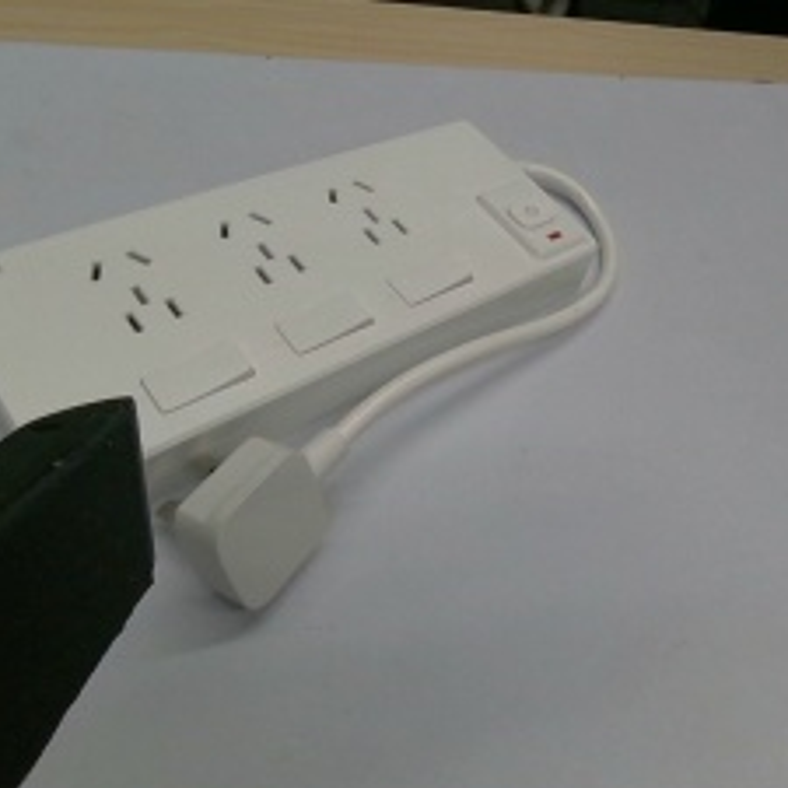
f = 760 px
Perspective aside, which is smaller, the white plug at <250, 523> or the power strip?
The white plug.
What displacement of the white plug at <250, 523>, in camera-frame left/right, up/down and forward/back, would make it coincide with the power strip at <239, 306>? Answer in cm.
Left by 1.5cm, up by 6.1cm, forward by 4.6cm.
